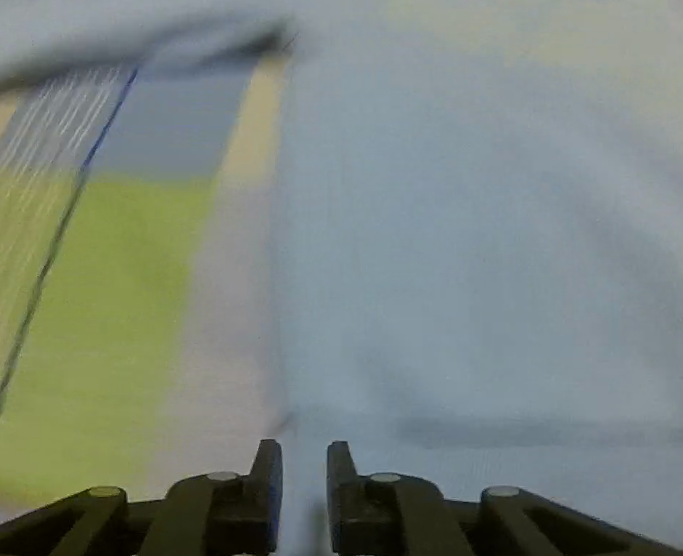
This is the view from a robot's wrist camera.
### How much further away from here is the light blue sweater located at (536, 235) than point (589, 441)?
0.053 m.

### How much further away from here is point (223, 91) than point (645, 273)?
0.048 m.

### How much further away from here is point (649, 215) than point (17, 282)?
0.047 m.

